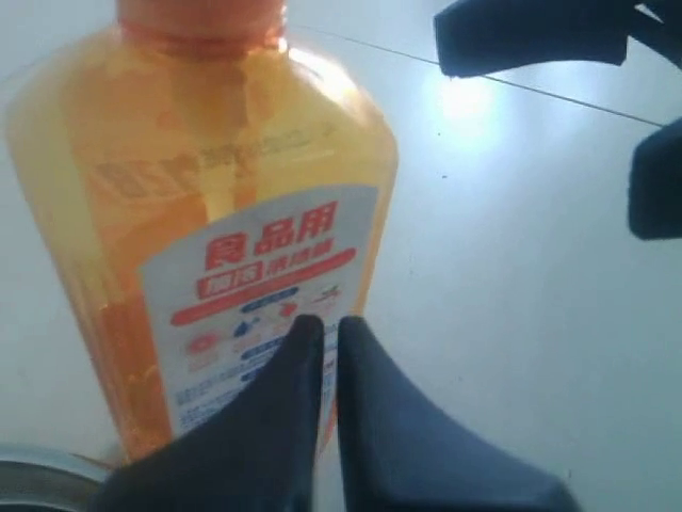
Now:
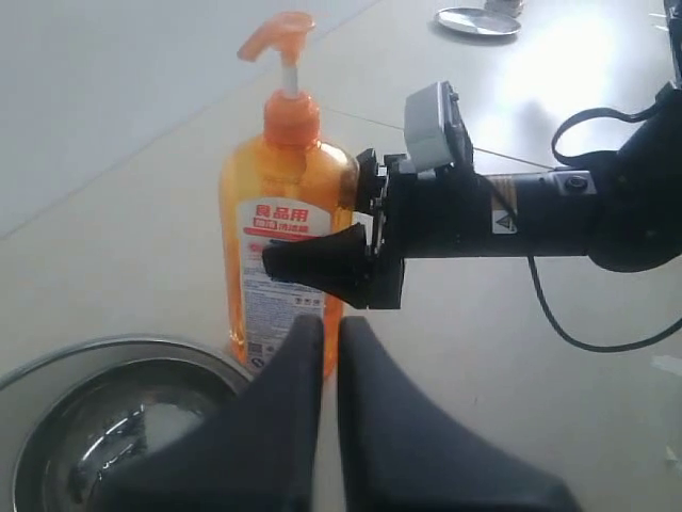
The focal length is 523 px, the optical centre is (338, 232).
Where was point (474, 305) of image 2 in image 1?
[539, 310]
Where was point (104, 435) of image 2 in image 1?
out of view
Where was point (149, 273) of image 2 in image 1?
[21, 276]
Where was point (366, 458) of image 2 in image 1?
on the gripper
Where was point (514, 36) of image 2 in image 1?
out of view
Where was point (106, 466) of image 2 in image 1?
out of view
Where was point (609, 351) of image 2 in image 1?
out of view
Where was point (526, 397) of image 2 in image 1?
[647, 466]
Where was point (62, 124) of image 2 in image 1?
out of view
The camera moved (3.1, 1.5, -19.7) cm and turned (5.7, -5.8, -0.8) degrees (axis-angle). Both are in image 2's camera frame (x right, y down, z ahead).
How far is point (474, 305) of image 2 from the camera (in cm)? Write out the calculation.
Same point in image 1: (539, 310)
Lens distortion: small
Without the rotation = (539, 310) rotated by (-5.7, 5.8, 0.8) degrees = (606, 373)
Disparity in x = 606 − 474 = 132 px
Pixels from centre = 606 − 338 = 268 px
Depth = (focal length × move right − pixels from centre × move ahead) ÷ disparity = (523 × 3.1 − 268 × (-19.7)) ÷ 132 = (1621.3 − (-5279.6)) ÷ 132 = 6900.9 ÷ 132 = 52.3 cm
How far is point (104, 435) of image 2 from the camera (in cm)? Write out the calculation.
Same point in image 1: out of view, so can't triangulate
Depth ≈ 34.1 cm
